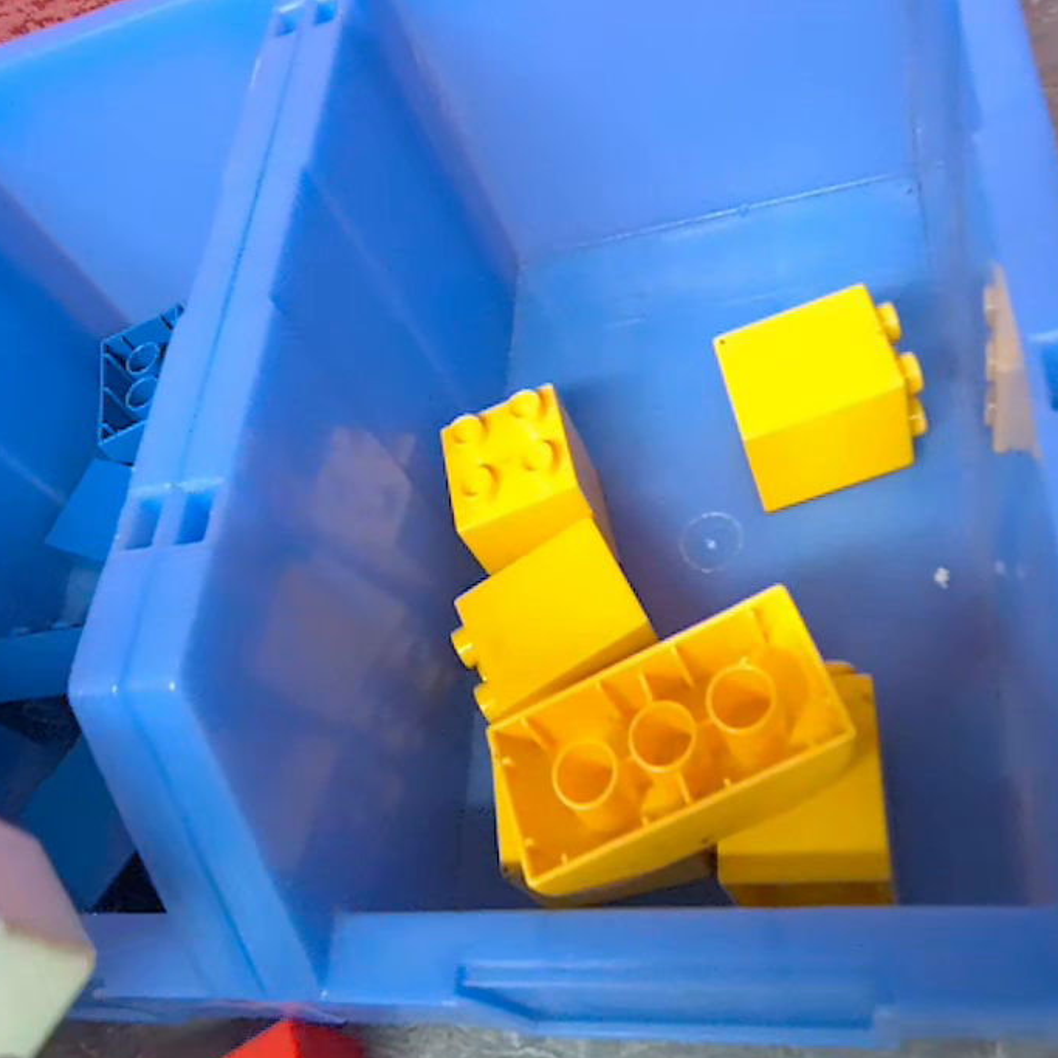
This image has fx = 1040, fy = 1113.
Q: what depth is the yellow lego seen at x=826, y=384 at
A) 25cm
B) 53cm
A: A
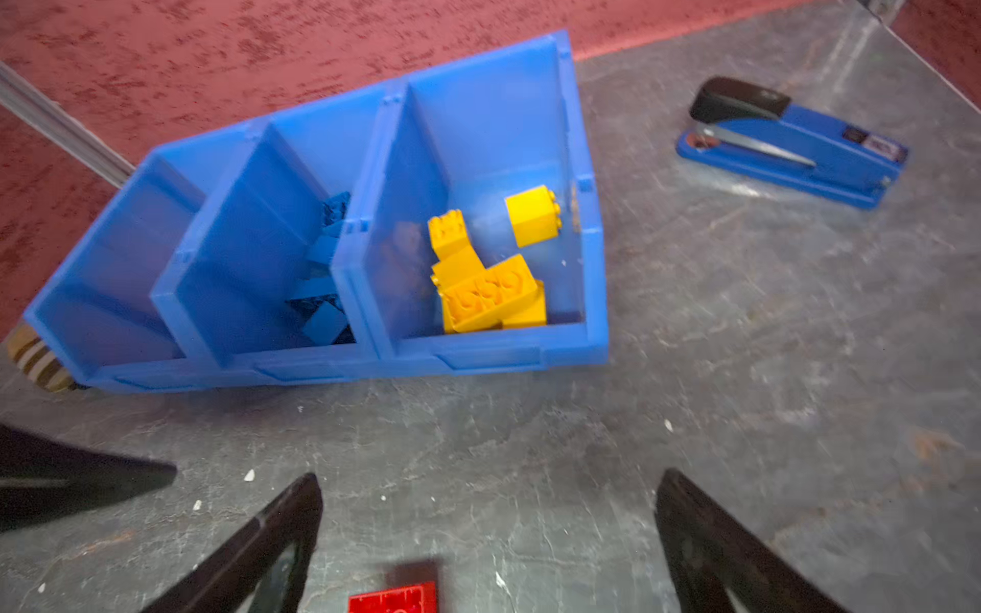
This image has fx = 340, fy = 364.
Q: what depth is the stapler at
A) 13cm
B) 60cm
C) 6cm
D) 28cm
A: D
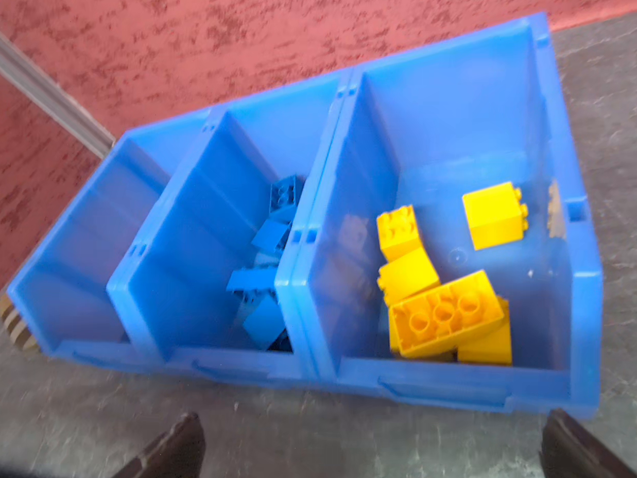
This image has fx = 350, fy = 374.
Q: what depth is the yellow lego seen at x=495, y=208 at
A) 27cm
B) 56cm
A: A
